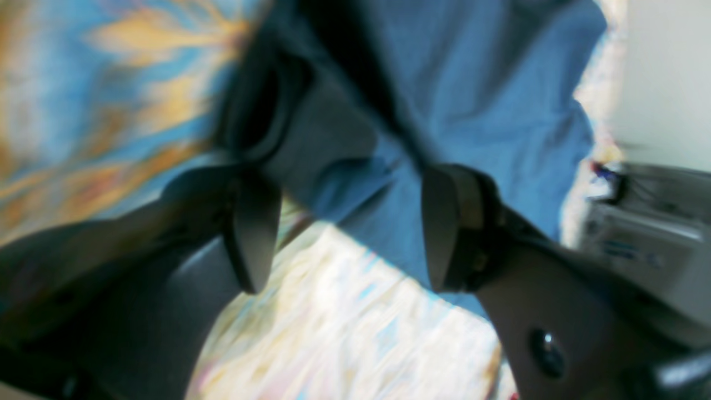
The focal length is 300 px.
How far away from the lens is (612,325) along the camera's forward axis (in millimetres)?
52

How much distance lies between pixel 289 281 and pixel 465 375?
0.311 metres

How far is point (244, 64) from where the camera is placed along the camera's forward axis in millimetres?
97

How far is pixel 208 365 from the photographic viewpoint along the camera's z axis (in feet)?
0.356

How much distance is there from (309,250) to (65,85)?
0.302ft

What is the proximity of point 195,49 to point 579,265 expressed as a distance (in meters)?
0.111

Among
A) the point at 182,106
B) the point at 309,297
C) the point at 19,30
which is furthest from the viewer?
the point at 309,297

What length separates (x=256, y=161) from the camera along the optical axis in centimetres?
9.4

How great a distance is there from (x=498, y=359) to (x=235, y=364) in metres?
0.440

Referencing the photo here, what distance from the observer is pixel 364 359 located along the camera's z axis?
18.8 cm

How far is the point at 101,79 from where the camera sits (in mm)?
74

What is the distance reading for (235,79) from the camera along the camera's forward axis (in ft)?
0.314

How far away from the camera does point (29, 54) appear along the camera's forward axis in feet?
0.212

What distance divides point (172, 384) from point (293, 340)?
7.4 centimetres

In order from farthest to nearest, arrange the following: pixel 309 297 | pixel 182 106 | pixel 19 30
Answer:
pixel 309 297 > pixel 182 106 > pixel 19 30

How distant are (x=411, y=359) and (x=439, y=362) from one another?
0.199 ft

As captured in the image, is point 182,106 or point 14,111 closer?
point 14,111

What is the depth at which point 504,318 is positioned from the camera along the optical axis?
7.7 cm

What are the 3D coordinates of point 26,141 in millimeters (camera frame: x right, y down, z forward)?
(-76, -14, 67)

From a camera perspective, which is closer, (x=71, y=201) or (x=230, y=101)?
(x=71, y=201)

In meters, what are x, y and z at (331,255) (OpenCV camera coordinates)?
(-0.014, 0.025, 0.144)

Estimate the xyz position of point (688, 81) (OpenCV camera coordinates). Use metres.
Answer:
(0.694, -0.257, 0.625)

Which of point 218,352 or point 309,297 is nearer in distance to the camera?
point 218,352
